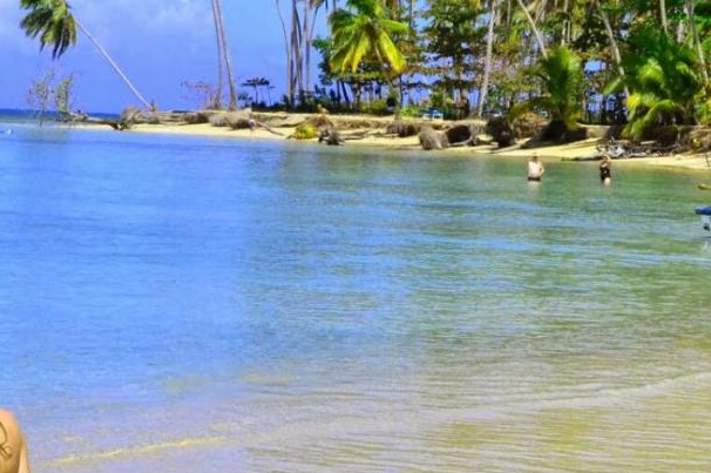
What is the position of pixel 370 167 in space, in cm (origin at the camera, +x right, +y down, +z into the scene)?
(54, -248, 5612)

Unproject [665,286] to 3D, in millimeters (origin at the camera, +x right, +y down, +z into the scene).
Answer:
(4115, 663, 20330)

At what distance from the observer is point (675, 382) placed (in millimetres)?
12561

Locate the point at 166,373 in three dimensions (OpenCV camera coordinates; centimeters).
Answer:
(-159, 116, 1323)

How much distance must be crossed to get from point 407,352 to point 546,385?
2192 mm

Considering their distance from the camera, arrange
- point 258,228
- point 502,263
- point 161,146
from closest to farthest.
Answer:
point 502,263 → point 258,228 → point 161,146

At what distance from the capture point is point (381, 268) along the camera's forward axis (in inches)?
893

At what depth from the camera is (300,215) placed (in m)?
33.7

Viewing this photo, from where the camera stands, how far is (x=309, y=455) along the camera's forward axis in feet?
31.4

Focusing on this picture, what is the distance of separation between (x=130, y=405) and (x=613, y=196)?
29734mm

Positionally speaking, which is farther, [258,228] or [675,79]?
[675,79]

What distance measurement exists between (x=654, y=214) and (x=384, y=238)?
8857mm

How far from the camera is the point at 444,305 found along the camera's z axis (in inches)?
712

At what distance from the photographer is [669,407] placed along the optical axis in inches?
444

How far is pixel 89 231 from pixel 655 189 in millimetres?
19085

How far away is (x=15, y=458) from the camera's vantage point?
5412mm

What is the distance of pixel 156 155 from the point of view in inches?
2560

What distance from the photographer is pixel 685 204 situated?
1486 inches

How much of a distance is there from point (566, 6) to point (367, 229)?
1903 inches

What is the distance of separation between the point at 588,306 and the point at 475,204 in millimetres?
19090

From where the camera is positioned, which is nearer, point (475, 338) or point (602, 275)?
point (475, 338)

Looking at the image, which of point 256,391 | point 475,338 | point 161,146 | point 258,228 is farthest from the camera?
point 161,146

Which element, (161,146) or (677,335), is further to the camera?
(161,146)
